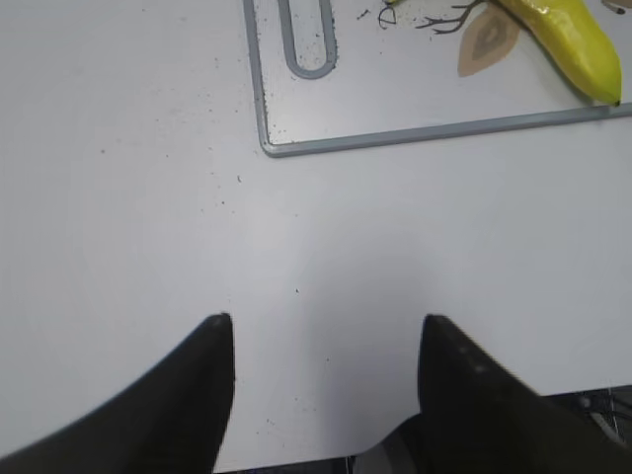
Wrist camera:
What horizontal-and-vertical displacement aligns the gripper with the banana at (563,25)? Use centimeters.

Right: 17.0 centimeters, up: 8.3 centimeters.

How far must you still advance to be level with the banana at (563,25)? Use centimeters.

27.5 centimeters.

